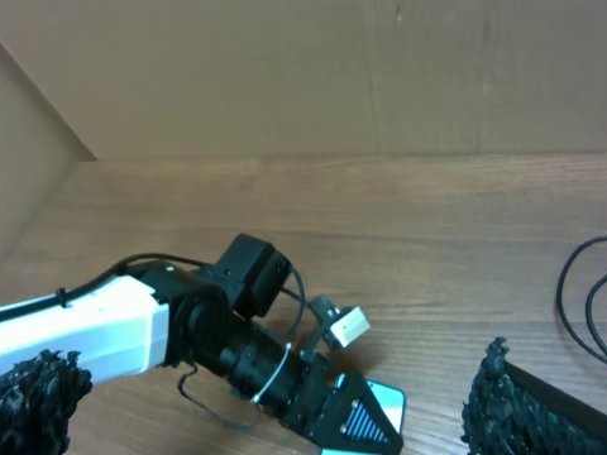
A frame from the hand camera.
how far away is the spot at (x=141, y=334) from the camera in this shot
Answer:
roughly 269 mm
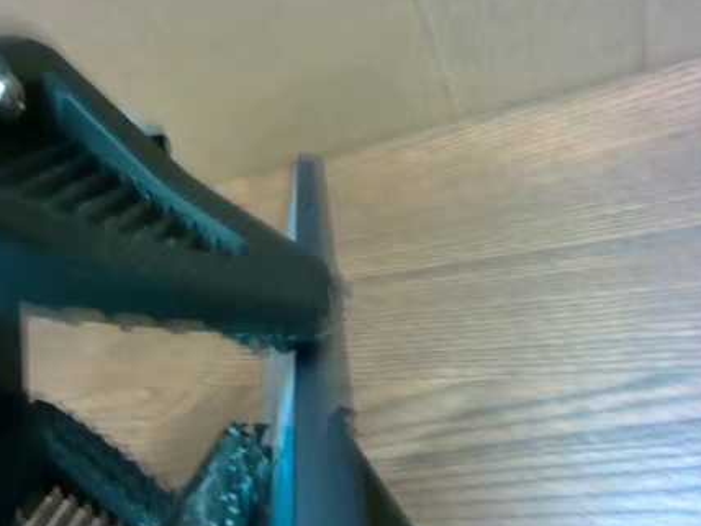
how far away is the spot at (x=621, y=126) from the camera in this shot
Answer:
roughly 407 mm
